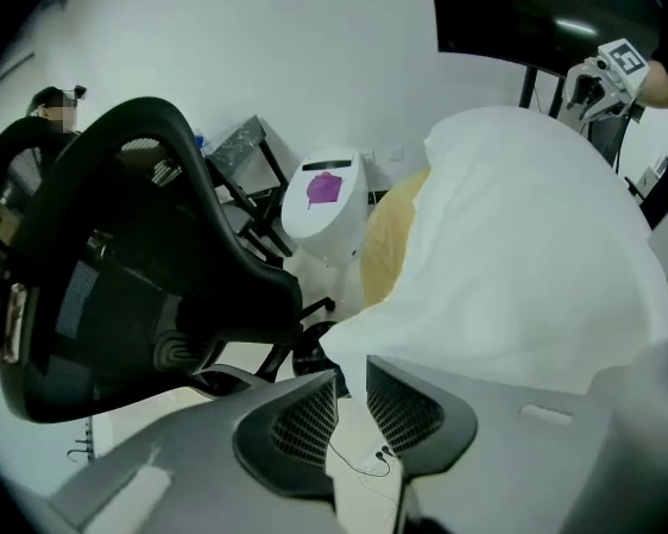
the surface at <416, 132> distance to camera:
33.6 inches.
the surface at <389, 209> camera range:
14.2 inches.
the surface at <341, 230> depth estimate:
34.1 inches.
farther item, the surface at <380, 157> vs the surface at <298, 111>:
The surface at <380, 157>.
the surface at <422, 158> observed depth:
38.9 inches.
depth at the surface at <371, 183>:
48.1 inches.
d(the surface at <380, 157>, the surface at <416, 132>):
10.7 inches.
